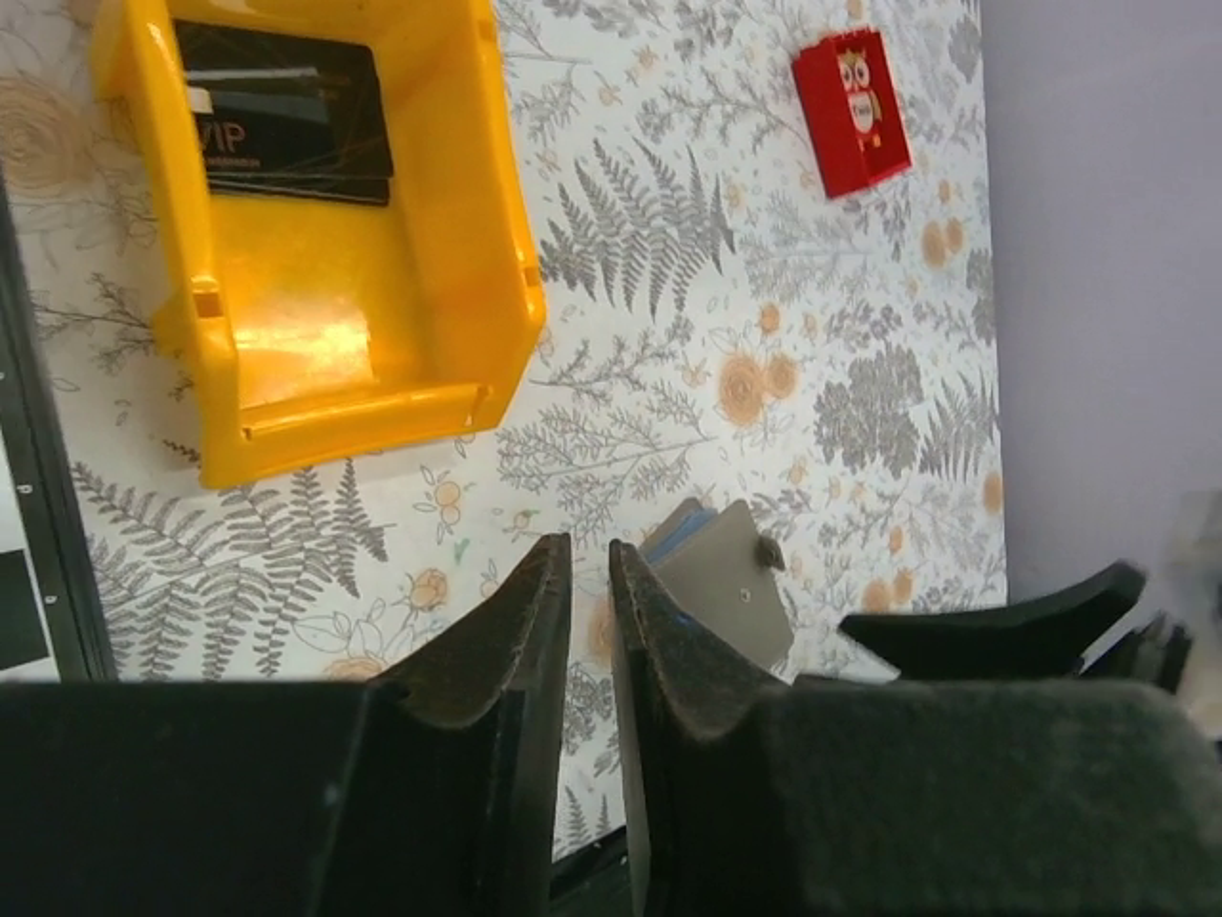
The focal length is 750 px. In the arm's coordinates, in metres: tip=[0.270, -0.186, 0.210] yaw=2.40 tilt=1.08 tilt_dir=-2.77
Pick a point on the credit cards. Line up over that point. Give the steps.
Credit cards: pixel (287, 115)
Going straight down, the gripper lands at: (278, 521)
Gap right in the image ≈ -0.004 m
Gap up in the image ≈ 0.162 m
Image right, in the arm's axes = (cos(yaw), sin(yaw)) = (cos(2.40), sin(2.40)) = (-0.737, 0.675)
Image up, in the arm's axes = (-sin(yaw), cos(yaw)) = (-0.675, -0.737)
Move = gap right × image right + gap up × image up = -0.004 × (-0.737, 0.675) + 0.162 × (-0.675, -0.737) = (-0.106, -0.122) m
New position = tip + move = (0.270, -0.186) + (-0.106, -0.122) = (0.164, -0.308) m
Length of the move = √((-0.106)² + (-0.122)²) = 0.162 m
Already lined up (within 0.02 m)? 0.162 ≥ 0.02, so no
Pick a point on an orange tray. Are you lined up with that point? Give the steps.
Orange tray: pixel (449, 268)
Going straight down, the gripper lands at: (278, 521)
Gap right in the image ≈ 0.056 m
Gap up in the image ≈ 0.105 m
Image right, in the arm's axes = (cos(yaw), sin(yaw)) = (cos(2.40), sin(2.40)) = (-0.737, 0.675)
Image up, in the arm's axes = (-sin(yaw), cos(yaw)) = (-0.675, -0.737)
Move = gap right × image right + gap up × image up = 0.056 × (-0.737, 0.675) + 0.105 × (-0.675, -0.737) = (-0.112, -0.040) m
New position = tip + move = (0.270, -0.186) + (-0.112, -0.040) = (0.158, -0.226) m
Length of the move = √((-0.112)² + (-0.040)²) = 0.119 m
Lined up (within 0.02 m)? 0.119 ≥ 0.02, so no
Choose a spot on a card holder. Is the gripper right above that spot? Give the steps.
Card holder: pixel (737, 585)
Going straight down, the gripper lands at: (278, 521)
Gap right in the image ≈ 0.250 m
Gap up in the image ≈ -0.040 m
Image right, in the arm's axes = (cos(yaw), sin(yaw)) = (cos(2.40), sin(2.40)) = (-0.737, 0.675)
Image up, in the arm's axes = (-sin(yaw), cos(yaw)) = (-0.675, -0.737)
Move = gap right × image right + gap up × image up = 0.250 × (-0.737, 0.675) + (-0.040) × (-0.675, -0.737) = (-0.157, 0.198) m
New position = tip + move = (0.270, -0.186) + (-0.157, 0.198) = (0.113, 0.012) m
Length of the move = √((-0.157)² + 0.198²) = 0.253 m
Lined up (within 0.02 m)? 0.253 ≥ 0.02, so no
